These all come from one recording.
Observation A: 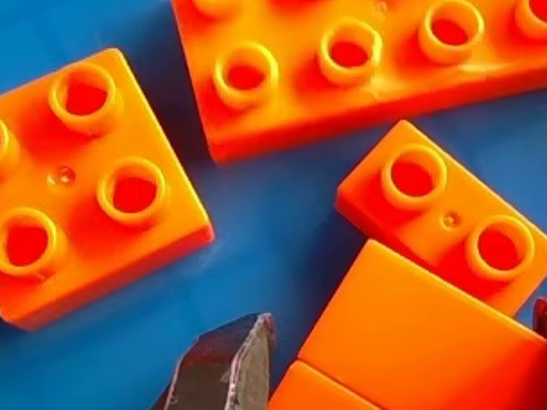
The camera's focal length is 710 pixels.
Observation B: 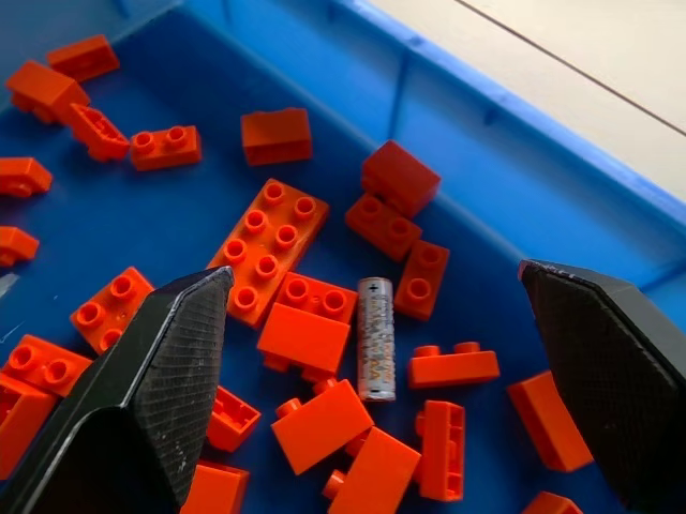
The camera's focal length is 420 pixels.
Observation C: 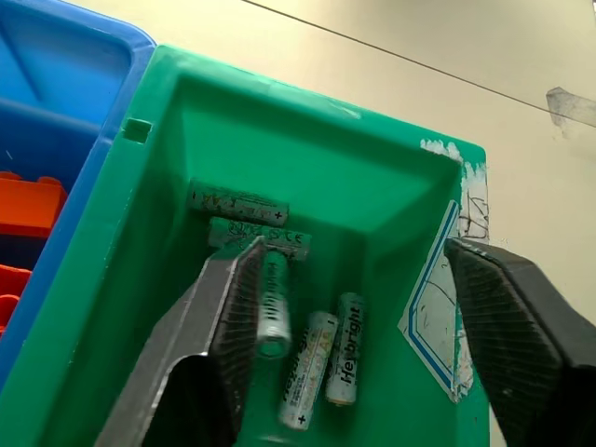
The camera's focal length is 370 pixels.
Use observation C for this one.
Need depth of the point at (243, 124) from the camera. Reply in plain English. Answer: The range from the camera to the point at (243, 124) is 13.3 centimetres.
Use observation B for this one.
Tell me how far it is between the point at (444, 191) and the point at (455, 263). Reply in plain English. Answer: The direct distance between the point at (444, 191) and the point at (455, 263) works out to 3.4 centimetres.
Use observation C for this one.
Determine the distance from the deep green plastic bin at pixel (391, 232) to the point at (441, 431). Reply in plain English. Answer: Straight-line distance, the deep green plastic bin at pixel (391, 232) to the point at (441, 431): 9.0 centimetres.
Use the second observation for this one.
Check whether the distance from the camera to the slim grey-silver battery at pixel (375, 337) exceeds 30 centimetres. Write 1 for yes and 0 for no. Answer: 0
